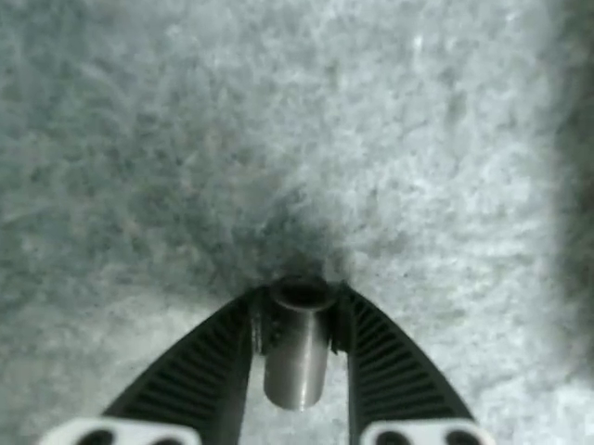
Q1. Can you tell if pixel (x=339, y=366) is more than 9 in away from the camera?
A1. No.

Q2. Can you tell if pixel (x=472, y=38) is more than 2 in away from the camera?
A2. Yes.

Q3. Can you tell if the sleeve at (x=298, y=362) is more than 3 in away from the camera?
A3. Yes.

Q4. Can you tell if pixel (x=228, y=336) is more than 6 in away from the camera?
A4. No.

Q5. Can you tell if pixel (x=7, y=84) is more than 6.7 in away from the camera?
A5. No.

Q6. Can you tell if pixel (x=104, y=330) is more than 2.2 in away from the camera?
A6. Yes.

